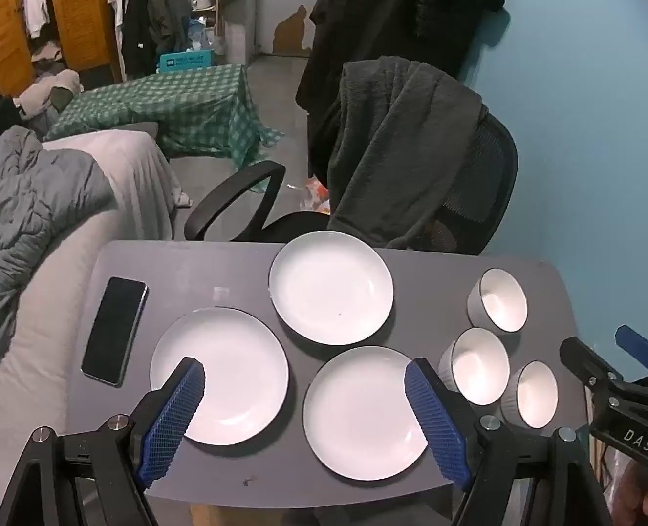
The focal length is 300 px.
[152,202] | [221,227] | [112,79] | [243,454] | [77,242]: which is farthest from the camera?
[112,79]

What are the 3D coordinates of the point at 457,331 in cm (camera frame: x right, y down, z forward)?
(21.3, 10.5, 43.3)

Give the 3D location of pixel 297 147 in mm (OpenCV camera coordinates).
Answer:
(-145, -662, 1625)

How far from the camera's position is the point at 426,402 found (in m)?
0.090

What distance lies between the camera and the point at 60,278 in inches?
22.76

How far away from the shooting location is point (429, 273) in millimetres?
480

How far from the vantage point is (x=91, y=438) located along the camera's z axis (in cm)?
5.4

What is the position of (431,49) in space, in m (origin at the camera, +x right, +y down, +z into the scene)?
(0.371, -0.718, 0.768)

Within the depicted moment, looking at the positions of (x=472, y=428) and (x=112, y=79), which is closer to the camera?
(x=472, y=428)

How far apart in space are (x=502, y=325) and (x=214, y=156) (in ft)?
4.957

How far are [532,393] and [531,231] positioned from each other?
450mm

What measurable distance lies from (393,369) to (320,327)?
0.114 m

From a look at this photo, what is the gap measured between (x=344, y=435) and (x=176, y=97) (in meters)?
1.526

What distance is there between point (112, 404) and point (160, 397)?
1.114 feet

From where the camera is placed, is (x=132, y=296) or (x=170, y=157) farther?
(x=170, y=157)

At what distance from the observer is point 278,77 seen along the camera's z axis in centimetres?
210.6

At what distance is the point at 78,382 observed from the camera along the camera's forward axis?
286 millimetres

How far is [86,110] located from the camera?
3.603 ft

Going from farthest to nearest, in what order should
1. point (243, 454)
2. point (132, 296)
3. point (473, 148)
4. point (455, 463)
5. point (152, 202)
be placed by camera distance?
point (152, 202) > point (473, 148) > point (132, 296) > point (243, 454) > point (455, 463)

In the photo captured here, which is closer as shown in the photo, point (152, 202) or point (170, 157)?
point (152, 202)

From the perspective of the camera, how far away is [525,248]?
676 millimetres

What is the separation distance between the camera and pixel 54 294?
1.817ft

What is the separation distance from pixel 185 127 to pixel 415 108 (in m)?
1.252
